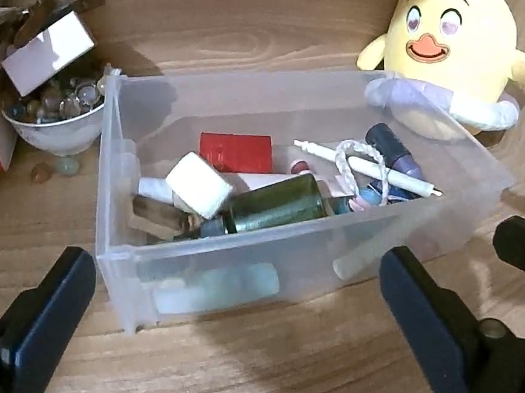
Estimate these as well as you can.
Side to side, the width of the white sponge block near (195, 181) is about 3.6 centimeters.
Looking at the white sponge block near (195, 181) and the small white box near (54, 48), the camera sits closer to the white sponge block.
